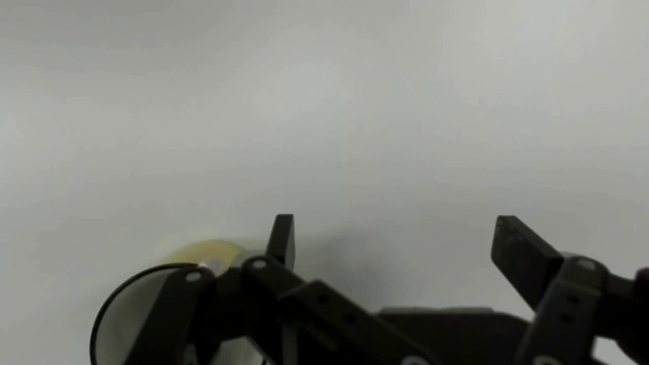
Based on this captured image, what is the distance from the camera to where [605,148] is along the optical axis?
327mm

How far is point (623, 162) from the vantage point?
33.0 cm

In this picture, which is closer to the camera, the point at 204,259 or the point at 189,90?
the point at 204,259

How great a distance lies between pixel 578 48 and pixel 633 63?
0.177ft

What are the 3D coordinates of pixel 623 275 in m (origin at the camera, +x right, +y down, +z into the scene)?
(0.271, 0.083, 0.341)

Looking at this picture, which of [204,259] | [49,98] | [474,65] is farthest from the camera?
[474,65]

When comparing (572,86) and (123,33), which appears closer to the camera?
(123,33)

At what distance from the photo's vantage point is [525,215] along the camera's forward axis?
322mm

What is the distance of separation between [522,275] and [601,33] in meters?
0.290

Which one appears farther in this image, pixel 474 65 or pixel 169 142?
pixel 474 65

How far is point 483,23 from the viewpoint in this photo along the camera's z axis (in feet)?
0.990

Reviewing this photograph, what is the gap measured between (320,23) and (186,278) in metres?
0.236

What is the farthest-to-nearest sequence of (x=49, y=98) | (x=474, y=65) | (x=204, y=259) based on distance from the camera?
(x=474, y=65), (x=49, y=98), (x=204, y=259)

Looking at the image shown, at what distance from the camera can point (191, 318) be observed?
3.62 inches

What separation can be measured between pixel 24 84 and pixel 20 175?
0.210 feet

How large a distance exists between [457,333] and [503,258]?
7.6 centimetres

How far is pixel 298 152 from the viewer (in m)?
0.290

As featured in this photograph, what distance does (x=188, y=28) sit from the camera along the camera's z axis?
0.272m

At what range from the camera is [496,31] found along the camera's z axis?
0.304 m

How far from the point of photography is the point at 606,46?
0.319 metres

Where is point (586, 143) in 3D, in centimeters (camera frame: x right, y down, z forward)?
(22.6, -3.6, 32.4)

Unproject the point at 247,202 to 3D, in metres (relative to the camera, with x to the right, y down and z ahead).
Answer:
(-0.061, 0.014, 0.288)

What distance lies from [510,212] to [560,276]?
22.8cm
